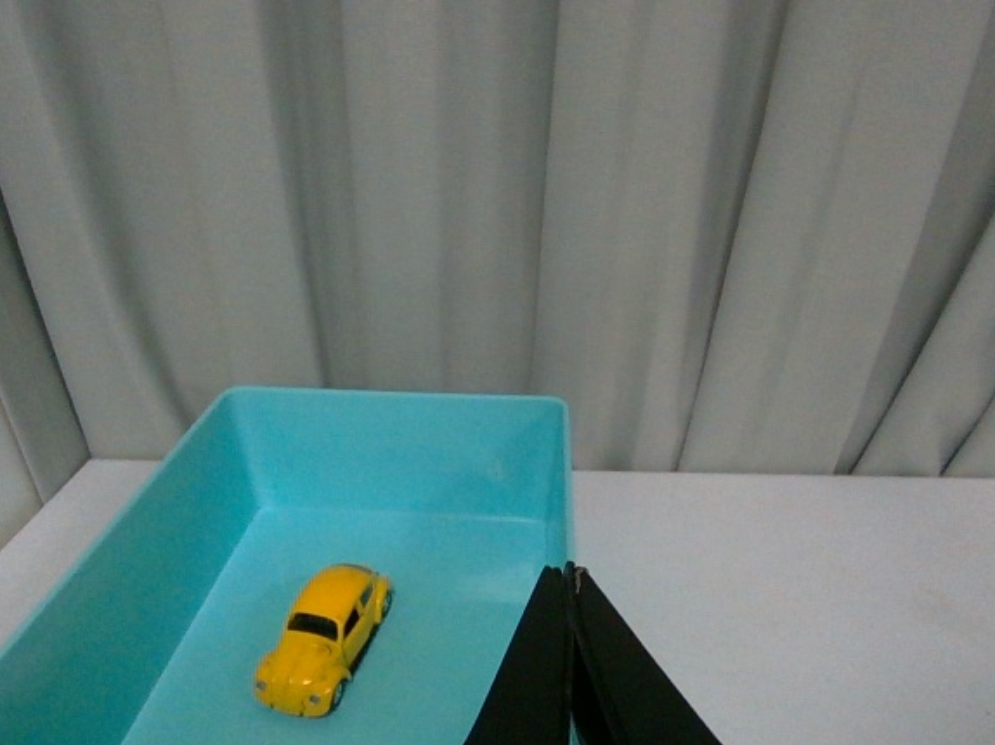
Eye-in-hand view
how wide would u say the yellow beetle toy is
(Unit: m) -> roughly 0.045m
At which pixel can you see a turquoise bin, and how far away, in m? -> <196, 574>, 0.441m
